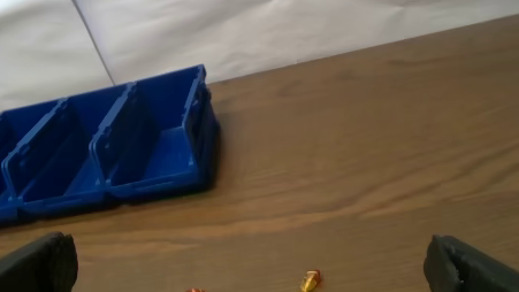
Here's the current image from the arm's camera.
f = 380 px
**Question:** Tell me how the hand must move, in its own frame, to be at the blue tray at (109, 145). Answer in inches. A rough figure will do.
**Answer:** Move 6 inches left, 5 inches down and 10 inches forward.

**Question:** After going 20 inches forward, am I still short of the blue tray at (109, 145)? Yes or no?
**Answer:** no

